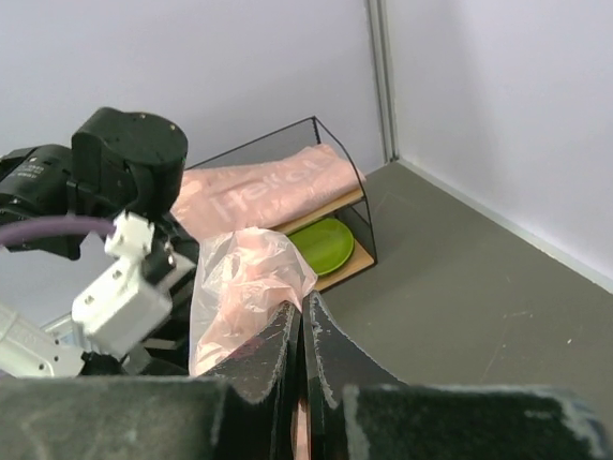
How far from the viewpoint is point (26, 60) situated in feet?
2.09

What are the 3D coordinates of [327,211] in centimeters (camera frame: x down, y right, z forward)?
(-2.9, 3.4, 67.0)

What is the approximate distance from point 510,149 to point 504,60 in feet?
0.50

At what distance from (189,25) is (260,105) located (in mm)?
197

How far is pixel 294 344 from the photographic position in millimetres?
98

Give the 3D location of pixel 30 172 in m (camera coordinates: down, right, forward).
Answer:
(-0.043, -0.205, 0.315)

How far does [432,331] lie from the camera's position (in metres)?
0.66

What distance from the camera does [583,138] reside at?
603mm

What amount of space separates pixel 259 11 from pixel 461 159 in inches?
19.03

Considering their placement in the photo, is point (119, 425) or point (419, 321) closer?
point (119, 425)

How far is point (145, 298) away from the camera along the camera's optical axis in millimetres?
251

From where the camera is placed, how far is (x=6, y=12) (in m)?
0.60

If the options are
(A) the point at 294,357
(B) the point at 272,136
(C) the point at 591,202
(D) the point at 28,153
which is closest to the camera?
(A) the point at 294,357

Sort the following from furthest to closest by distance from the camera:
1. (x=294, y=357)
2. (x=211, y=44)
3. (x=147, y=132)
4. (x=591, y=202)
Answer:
(x=211, y=44) > (x=591, y=202) > (x=147, y=132) > (x=294, y=357)

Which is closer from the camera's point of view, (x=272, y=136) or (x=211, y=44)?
(x=211, y=44)

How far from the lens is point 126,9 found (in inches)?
26.18

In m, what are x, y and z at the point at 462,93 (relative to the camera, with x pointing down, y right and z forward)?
(-0.252, 0.289, 0.776)

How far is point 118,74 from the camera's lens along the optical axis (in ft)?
2.31

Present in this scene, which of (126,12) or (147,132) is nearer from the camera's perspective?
(147,132)

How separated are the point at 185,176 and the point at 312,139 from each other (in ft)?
1.15

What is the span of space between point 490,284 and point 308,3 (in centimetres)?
60.9

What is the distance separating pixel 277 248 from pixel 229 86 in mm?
735

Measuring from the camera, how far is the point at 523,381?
564mm
